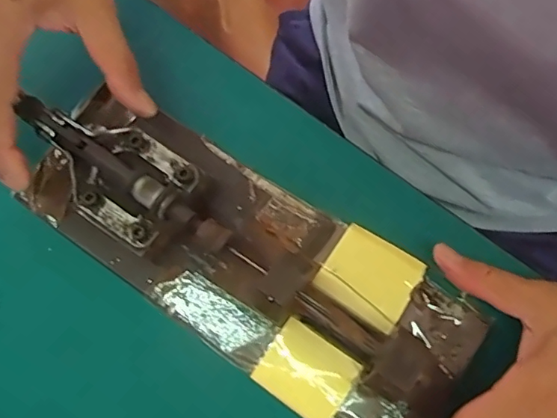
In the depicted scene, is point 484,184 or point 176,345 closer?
point 176,345

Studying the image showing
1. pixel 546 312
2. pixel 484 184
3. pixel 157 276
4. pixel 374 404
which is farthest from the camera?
pixel 484 184

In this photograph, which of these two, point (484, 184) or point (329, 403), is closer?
point (329, 403)

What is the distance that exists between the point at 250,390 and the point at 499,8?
0.792 ft

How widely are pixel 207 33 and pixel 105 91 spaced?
1.077 ft

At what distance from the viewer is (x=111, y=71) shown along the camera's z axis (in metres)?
0.293

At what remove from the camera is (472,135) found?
1.154 ft

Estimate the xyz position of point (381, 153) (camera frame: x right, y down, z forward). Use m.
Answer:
(0.084, -0.045, 0.418)

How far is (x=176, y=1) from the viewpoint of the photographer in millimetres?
580

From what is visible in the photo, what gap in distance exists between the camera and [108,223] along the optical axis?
0.299 metres

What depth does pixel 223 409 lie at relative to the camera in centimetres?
30.4

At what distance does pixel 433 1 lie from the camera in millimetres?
248

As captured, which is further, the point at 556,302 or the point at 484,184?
the point at 484,184

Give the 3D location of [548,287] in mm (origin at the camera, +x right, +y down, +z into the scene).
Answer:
(139, 40, 259)

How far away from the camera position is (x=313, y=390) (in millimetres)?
285

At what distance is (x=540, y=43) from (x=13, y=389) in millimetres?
334

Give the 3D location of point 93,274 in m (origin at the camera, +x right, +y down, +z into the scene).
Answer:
(-0.115, 0.041, 0.331)

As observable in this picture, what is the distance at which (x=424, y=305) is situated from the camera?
29.3cm

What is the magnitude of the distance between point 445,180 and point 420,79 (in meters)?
0.092

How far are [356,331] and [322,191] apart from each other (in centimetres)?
9.4

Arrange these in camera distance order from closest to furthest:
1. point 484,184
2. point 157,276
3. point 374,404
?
point 374,404
point 157,276
point 484,184

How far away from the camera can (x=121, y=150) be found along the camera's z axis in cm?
31.0

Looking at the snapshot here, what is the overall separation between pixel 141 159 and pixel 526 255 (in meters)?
0.315
